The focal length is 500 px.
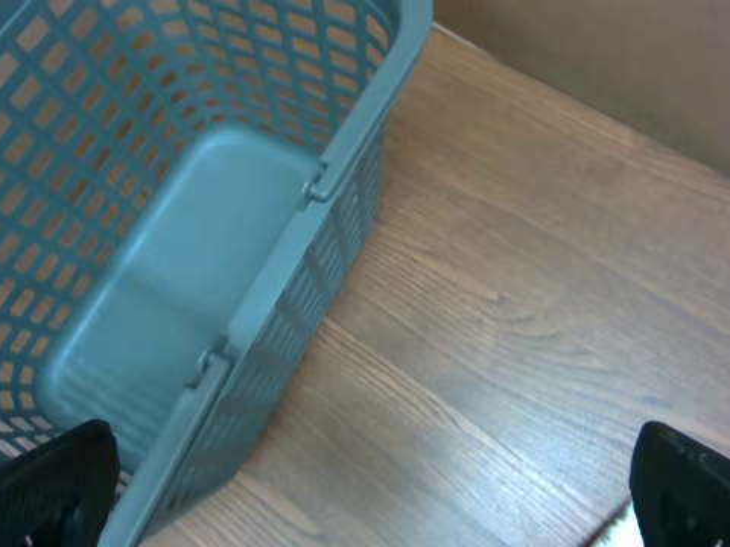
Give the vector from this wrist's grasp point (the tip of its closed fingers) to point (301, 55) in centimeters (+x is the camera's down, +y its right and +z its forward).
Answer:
(-21.4, -5.2, 31.2)

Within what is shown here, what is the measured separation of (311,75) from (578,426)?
401 mm

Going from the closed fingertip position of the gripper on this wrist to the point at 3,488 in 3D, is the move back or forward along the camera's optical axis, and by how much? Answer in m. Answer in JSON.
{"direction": "back", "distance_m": 0.028}

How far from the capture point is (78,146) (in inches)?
17.34

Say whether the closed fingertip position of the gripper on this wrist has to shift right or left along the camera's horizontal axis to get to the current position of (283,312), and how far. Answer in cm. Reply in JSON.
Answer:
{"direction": "left", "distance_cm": 5.2}

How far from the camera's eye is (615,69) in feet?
1.74

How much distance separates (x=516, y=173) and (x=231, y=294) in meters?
0.34

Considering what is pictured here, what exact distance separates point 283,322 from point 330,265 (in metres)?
0.07

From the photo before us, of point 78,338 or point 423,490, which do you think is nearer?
point 423,490

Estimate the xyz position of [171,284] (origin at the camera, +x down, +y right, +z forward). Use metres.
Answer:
(0.012, -0.206, 0.524)

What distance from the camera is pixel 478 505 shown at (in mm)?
446

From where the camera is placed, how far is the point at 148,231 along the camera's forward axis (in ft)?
1.78

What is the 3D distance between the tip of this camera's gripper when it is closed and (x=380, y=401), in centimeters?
39.8

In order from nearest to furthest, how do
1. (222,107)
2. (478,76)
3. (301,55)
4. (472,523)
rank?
(301,55) → (472,523) → (222,107) → (478,76)

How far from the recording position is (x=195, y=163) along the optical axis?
1.864 feet

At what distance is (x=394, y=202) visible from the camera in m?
0.55

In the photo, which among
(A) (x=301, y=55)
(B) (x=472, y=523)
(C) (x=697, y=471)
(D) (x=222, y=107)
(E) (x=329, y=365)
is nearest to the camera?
(C) (x=697, y=471)

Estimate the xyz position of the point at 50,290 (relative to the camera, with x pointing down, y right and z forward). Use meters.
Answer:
(0.017, -0.301, 0.471)

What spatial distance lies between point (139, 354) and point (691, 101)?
24.45 inches

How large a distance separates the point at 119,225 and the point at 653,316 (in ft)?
1.82

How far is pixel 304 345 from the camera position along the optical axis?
467 mm

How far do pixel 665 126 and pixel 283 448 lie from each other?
20.99 inches

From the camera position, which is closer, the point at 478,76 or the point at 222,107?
the point at 222,107

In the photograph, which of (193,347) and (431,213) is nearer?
(193,347)

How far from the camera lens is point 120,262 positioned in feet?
1.74

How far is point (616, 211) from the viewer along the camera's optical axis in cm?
52.6

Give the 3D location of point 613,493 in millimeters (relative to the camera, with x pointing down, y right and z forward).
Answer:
(198, 224, 441)
